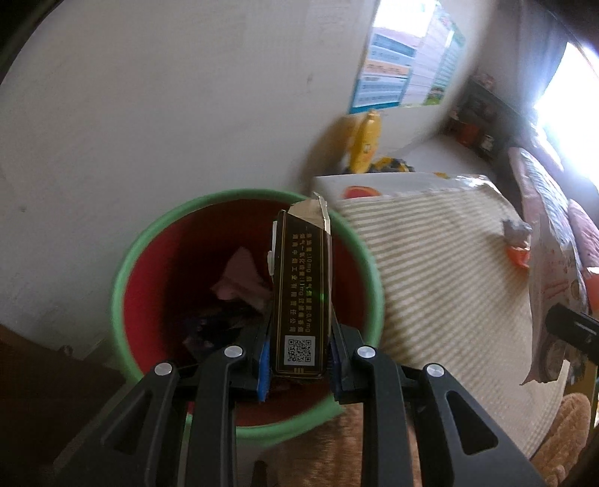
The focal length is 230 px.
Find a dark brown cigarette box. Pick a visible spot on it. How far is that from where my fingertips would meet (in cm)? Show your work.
Where the fingertips would meet: at (299, 312), depth ≈ 13.1 cm
Dark brown cigarette box: at (301, 292), depth ≈ 9.3 cm
Ahead = object depth - fingertip depth = 9.3 - 13.1 = -3.8 cm
Right of the fingertips ≈ 0.1 cm
Down from the fingertips ≈ -1.8 cm
Straight-line distance = √(ahead² + right² + down²) = √((-3.8)² + 0.1² + (-1.8)²) = 4.2 cm
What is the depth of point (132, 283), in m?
0.174
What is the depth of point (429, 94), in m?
0.911
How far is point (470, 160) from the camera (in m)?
1.557
